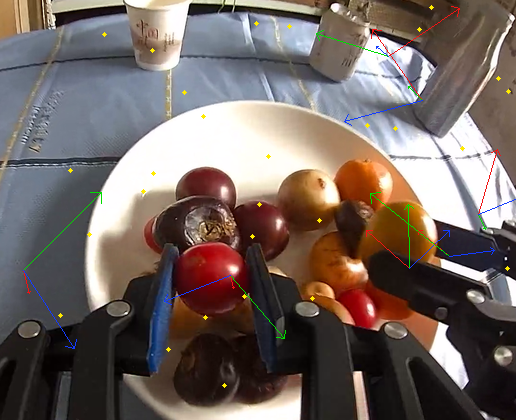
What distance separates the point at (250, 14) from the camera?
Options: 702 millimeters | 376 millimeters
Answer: 376 millimeters
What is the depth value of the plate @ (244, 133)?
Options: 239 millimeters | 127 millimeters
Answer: 239 millimeters
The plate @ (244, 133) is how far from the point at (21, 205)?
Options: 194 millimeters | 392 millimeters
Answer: 194 millimeters
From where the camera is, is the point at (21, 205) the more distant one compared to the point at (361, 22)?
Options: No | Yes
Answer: No
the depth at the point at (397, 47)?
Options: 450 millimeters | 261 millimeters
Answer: 450 millimeters
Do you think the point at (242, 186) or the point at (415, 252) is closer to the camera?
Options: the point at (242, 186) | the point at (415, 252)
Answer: the point at (415, 252)
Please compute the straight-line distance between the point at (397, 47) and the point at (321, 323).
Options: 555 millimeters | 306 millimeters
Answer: 555 millimeters
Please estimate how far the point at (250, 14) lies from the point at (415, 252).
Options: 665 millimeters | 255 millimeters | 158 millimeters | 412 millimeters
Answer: 412 millimeters
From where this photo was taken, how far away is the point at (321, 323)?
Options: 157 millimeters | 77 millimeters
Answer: 77 millimeters
